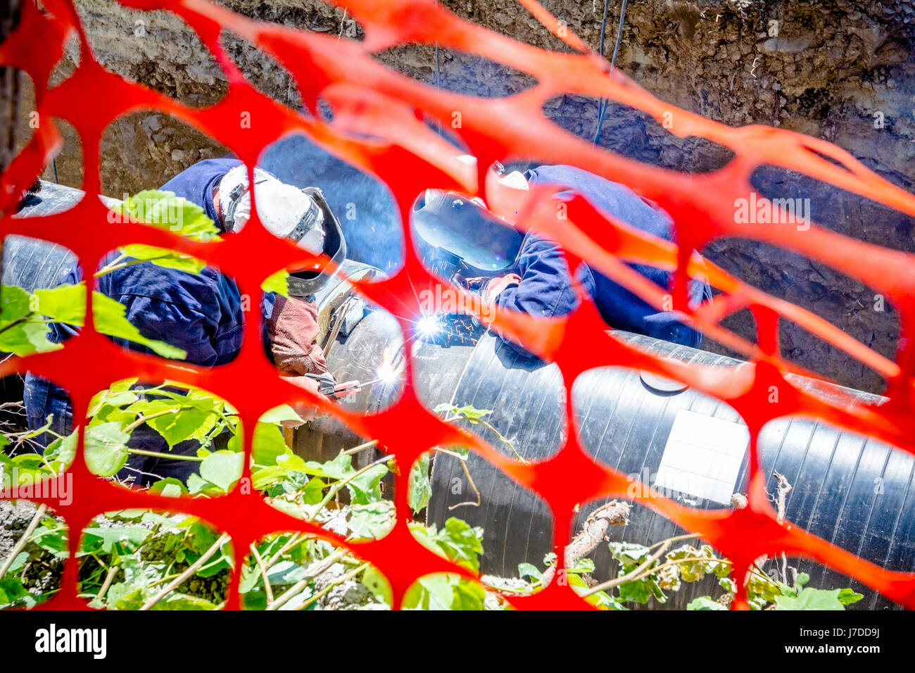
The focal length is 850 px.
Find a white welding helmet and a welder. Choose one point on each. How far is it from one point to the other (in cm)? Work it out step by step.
White welding helmet: pixel (286, 221), depth ≈ 171.4 cm
Welder: pixel (211, 301), depth ≈ 187.1 cm
Difference across the image ≈ 25.0 cm
Depth difference = 187.1 − 171.4 = 15.7 cm
Straight-line distance = √(difference across the image² + depth difference²) = √(25.0² + 15.7²) = 29.5 cm
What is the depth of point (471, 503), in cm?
168.5
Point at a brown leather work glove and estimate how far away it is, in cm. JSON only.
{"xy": [295, 337], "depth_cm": 199.1}
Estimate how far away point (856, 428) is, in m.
1.501
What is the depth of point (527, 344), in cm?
173.6
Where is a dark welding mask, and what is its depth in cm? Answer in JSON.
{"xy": [462, 236], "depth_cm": 205.5}
